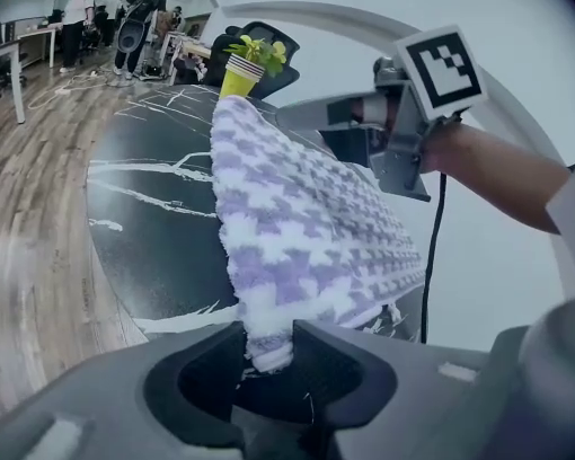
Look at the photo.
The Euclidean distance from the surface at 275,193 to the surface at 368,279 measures 162 mm.
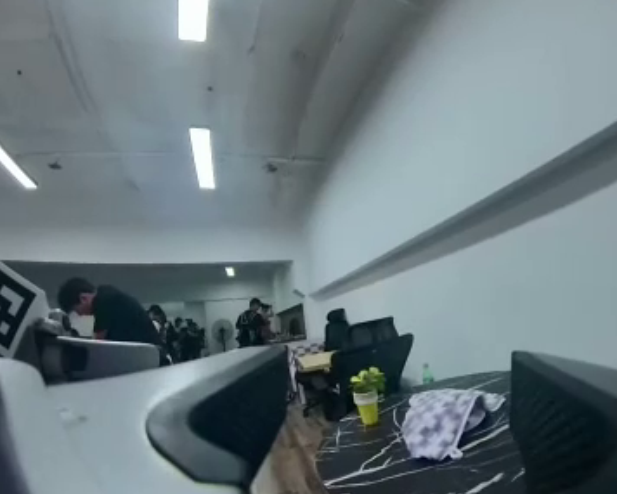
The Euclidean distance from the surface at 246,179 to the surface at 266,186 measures 336 mm.
